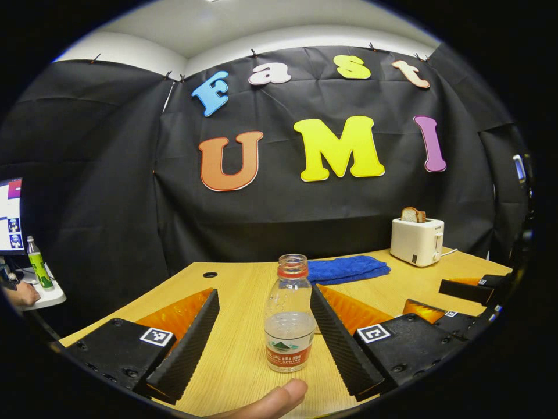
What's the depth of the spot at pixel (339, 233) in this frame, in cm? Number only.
67.4
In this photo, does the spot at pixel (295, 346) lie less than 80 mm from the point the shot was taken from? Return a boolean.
False
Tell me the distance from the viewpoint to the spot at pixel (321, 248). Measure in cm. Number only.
69.3
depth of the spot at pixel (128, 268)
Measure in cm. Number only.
55.4
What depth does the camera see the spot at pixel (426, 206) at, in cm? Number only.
61.9
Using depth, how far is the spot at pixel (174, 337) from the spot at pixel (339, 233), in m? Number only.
0.676
